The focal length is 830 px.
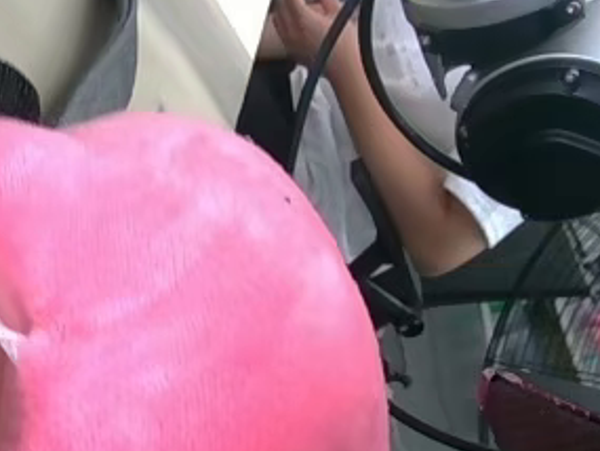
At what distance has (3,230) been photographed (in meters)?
0.10

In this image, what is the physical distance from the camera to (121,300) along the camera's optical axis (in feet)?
0.33

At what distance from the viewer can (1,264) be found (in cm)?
9.8

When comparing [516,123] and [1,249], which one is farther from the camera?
[516,123]

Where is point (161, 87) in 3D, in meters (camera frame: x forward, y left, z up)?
(0.262, 0.044, 0.043)

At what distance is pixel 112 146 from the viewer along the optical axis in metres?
0.11

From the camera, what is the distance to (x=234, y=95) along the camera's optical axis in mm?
315

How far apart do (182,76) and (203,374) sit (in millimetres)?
191

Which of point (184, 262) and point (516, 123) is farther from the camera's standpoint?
point (516, 123)

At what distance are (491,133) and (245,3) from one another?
126 millimetres

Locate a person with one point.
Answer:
[382, 161]

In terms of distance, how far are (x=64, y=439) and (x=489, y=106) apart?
242 millimetres

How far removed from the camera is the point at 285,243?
11.2cm

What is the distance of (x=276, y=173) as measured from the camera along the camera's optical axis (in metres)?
0.12

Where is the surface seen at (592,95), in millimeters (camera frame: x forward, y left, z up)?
(294, -93, 41)

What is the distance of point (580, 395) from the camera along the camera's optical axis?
0.313 feet
